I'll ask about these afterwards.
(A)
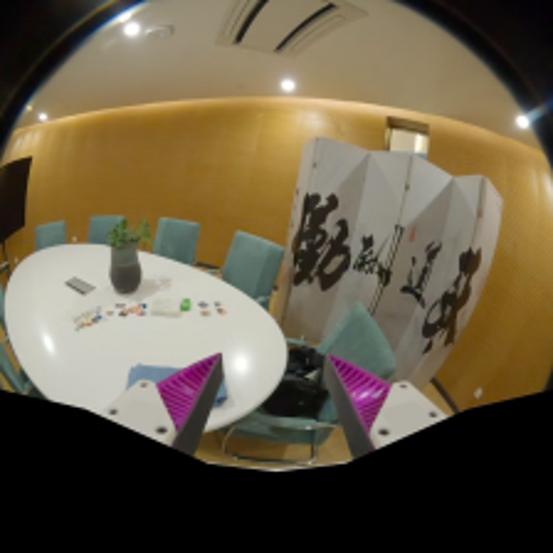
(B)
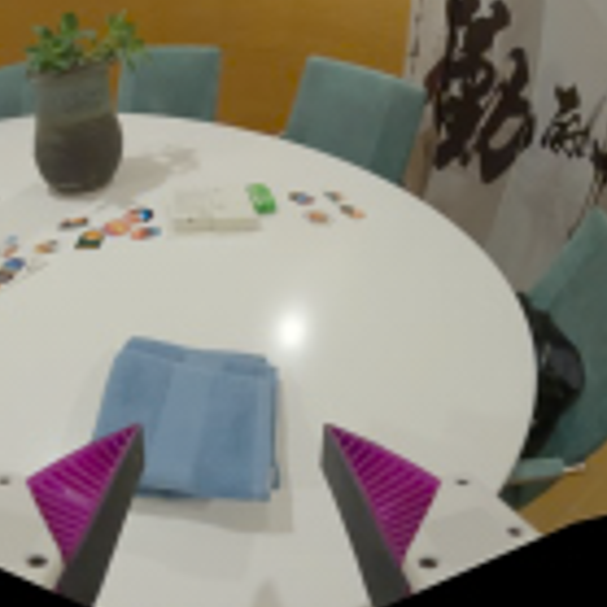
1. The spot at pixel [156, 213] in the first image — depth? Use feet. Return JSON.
{"result_ft": 9.6}
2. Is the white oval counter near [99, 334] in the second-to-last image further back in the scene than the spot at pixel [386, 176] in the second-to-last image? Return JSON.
{"result": false}
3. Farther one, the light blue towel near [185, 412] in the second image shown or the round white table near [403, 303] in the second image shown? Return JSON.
{"result": "round white table"}
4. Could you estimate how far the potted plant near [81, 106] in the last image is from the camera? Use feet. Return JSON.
{"result_ft": 1.9}
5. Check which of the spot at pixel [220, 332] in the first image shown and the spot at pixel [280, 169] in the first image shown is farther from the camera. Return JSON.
{"result": "spot at pixel [280, 169] in the first image shown"}
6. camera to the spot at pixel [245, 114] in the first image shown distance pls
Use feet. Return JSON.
{"result_ft": 7.6}
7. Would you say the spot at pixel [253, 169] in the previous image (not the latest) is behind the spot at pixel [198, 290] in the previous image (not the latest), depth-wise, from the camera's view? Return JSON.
{"result": true}
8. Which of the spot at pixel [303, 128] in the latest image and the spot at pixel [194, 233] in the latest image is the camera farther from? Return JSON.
{"result": "spot at pixel [303, 128] in the latest image"}
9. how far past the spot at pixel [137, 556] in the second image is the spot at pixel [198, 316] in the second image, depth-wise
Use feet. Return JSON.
{"result_ft": 0.8}
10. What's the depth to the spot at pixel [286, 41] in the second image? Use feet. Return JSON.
{"result_ft": 7.0}
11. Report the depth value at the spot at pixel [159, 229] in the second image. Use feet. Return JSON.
{"result_ft": 2.1}
